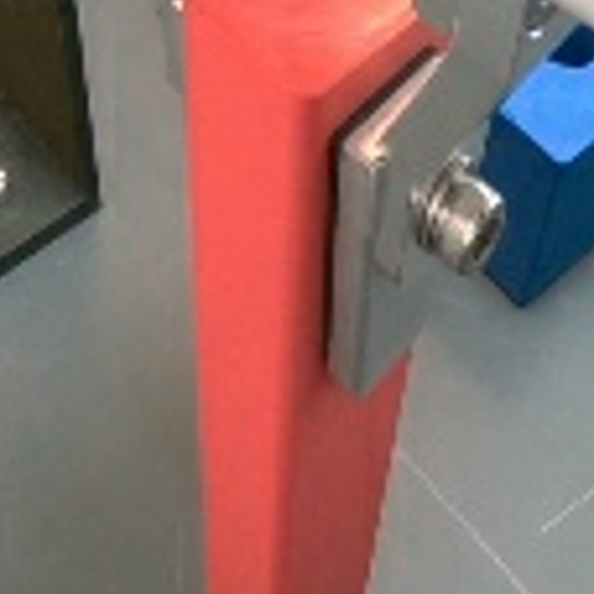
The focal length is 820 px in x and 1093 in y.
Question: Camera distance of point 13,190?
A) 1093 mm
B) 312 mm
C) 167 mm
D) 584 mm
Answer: B

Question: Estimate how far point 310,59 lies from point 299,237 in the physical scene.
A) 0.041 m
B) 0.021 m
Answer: B

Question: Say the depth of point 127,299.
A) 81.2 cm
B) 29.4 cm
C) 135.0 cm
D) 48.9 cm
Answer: B

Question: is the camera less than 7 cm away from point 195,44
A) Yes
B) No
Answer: B

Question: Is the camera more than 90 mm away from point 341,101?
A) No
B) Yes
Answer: B

